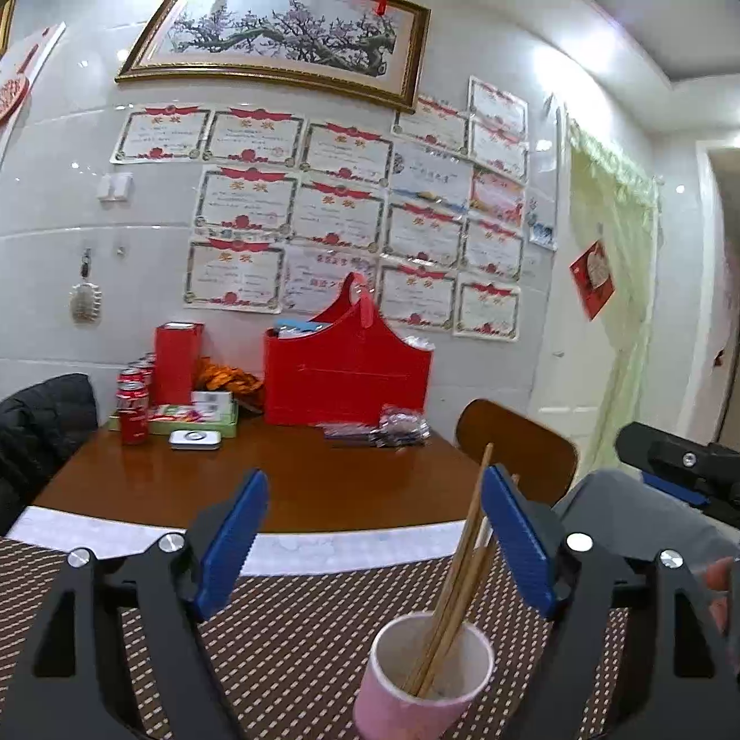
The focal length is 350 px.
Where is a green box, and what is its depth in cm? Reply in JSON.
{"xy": [230, 430], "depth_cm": 69.6}
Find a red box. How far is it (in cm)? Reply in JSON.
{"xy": [177, 359], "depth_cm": 73.8}
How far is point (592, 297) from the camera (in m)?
1.478
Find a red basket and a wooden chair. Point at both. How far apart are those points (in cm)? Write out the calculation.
Red basket: at (348, 370), depth ≈ 82.1 cm
Wooden chair: at (518, 450), depth ≈ 84.1 cm
Offset across the image ≈ 48.1 cm
Depth offset = 84.1 − 82.1 = 2.0 cm
Distance = √(offset across the image² + depth offset²) = √(48.1² + 2.0²) = 48.1 cm
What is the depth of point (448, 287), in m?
1.080
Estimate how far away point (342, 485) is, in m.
0.584
